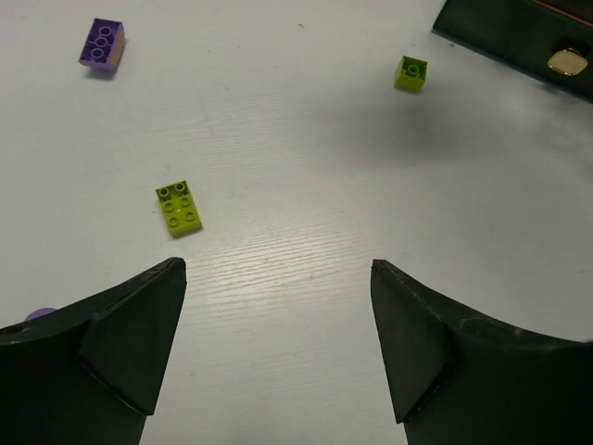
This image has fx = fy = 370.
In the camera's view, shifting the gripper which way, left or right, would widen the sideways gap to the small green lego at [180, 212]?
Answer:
Right
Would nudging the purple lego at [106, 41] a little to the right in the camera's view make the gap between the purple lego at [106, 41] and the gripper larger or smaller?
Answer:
Smaller
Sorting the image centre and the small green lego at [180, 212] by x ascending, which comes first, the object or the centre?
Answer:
The object
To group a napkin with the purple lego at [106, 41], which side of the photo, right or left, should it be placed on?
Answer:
Left
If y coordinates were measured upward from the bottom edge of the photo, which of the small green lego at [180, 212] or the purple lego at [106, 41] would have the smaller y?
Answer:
The small green lego
